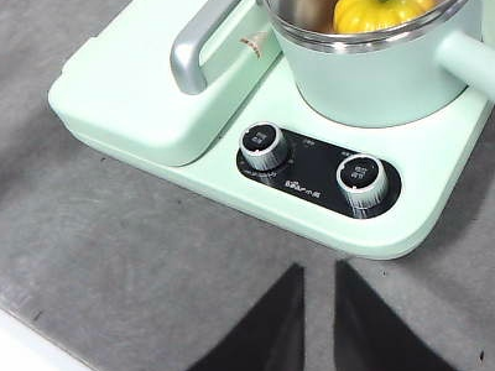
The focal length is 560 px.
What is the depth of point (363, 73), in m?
0.372
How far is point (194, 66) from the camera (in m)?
0.428
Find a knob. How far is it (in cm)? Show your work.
Pixel: (360, 173)
Endpoints: (361, 155), (361, 208)
Span in the image = 208 - 155 = 53 px
Actual span ≈ 3.7 cm
Depth = focal length × actual span / span in the image = 560 × 3.7 / 53 = 39.1 cm
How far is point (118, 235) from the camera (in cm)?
48.9
